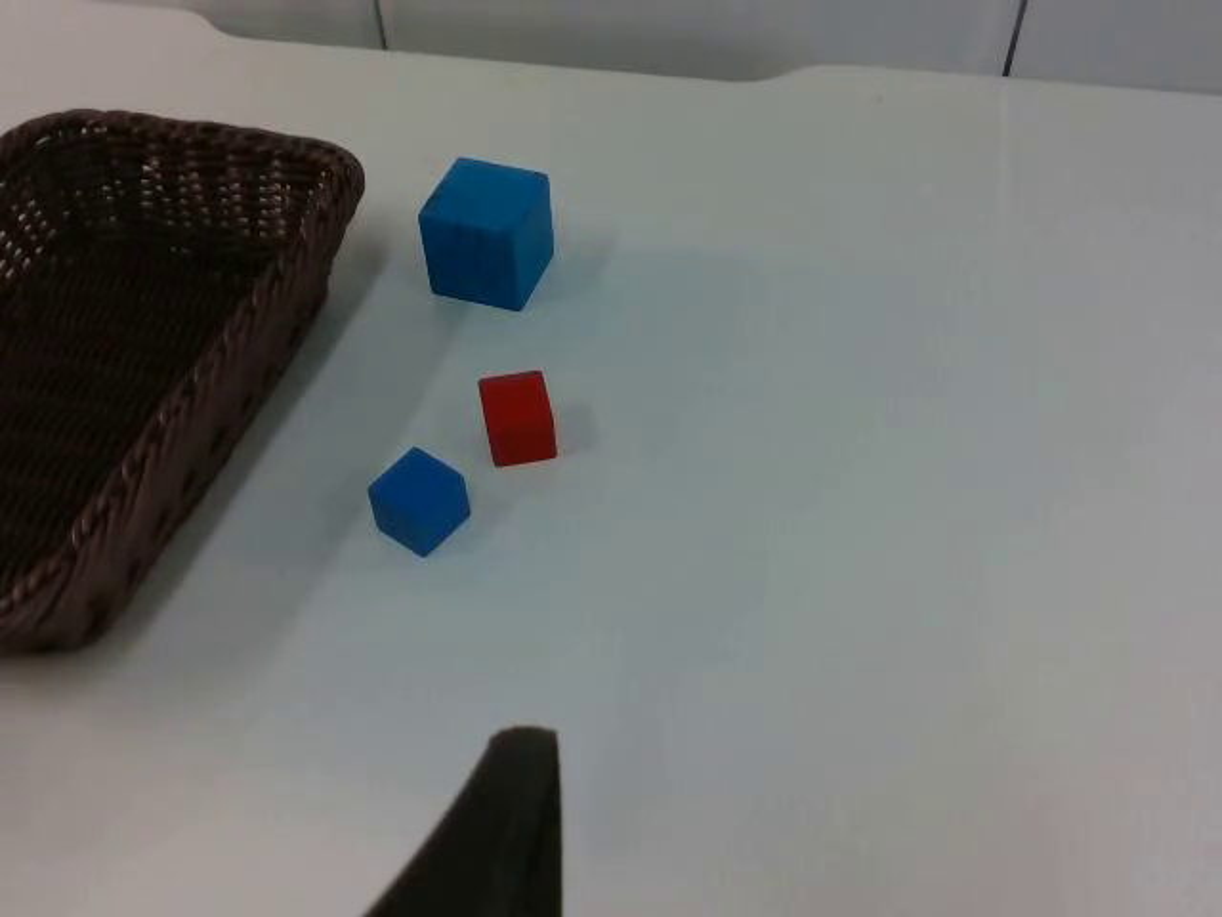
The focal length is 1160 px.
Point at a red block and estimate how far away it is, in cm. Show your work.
Location: (516, 417)
Edges: (511, 374), (526, 463)
Apparent size = √((526 − 511)² + (463 − 374)²) = 90 px
Real size ≈ 4.0 cm
Distance from the camera = focal length × real size ÷ apparent size = 1160 × 4.0 ÷ 90 = 51.6 cm
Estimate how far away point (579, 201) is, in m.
0.653
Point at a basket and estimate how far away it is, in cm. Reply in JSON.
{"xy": [249, 344], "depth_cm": 50.5}
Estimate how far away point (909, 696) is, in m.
0.439
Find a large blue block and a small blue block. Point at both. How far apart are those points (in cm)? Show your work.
Large blue block: at (487, 232), depth ≈ 55.9 cm
Small blue block: at (419, 501), depth ≈ 47.7 cm
Offset across the image ≈ 13.0 cm
Depth offset = 55.9 − 47.7 = 8.2 cm
Straight-line distance = √(offset across the image² + depth offset²) = √(13.0² + 8.2²) = 15.4 cm
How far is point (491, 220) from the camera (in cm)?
56.1
